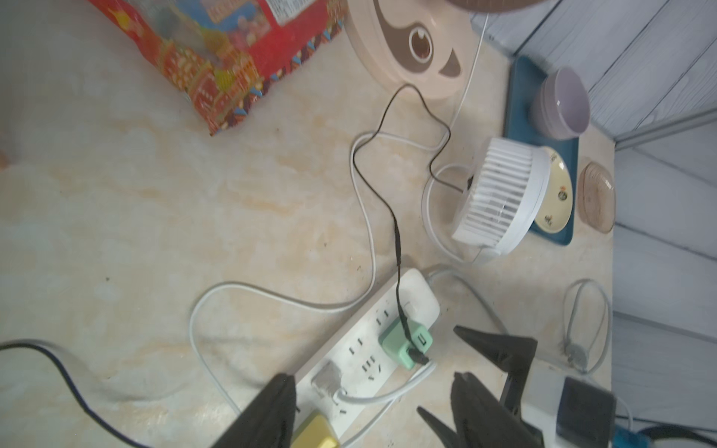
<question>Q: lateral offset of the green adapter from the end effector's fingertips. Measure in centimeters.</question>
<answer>right 3.3</answer>
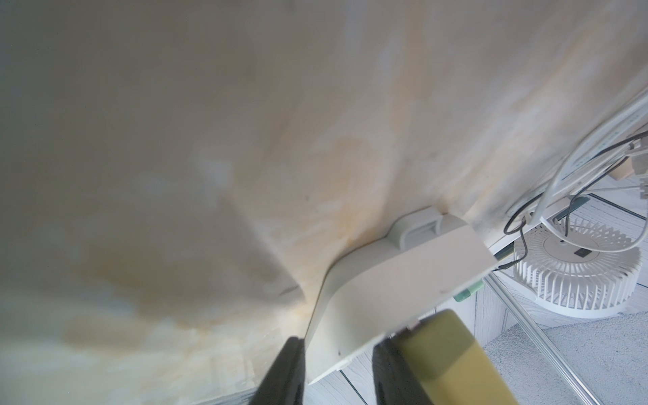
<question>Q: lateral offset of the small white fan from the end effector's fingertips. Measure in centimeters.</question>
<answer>right 32.8</answer>
